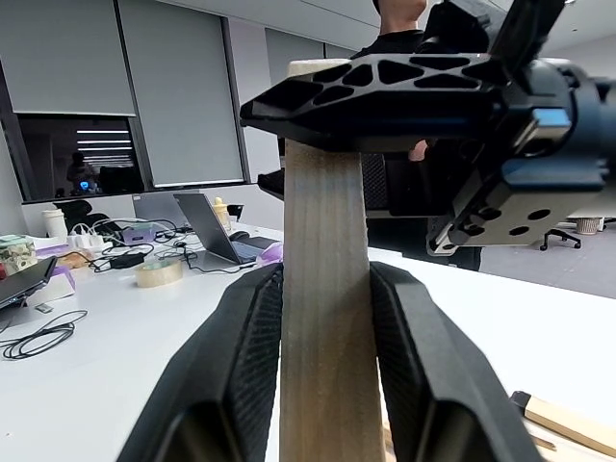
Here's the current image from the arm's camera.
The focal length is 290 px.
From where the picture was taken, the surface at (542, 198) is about 9.5 cm away.
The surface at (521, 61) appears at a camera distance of 9.1 cm.
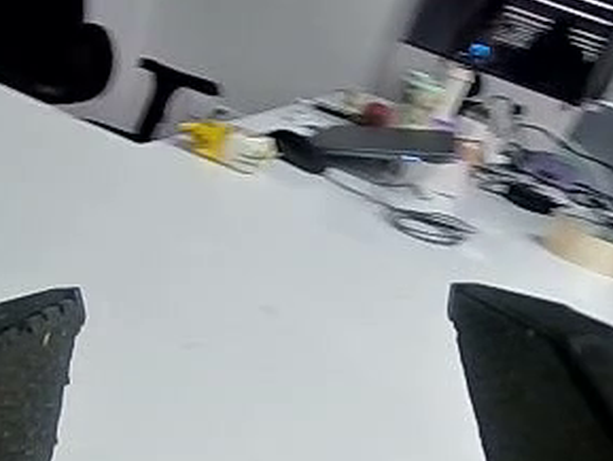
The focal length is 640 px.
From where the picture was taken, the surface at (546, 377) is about 7.4 cm away.
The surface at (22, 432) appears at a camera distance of 7.6 cm.
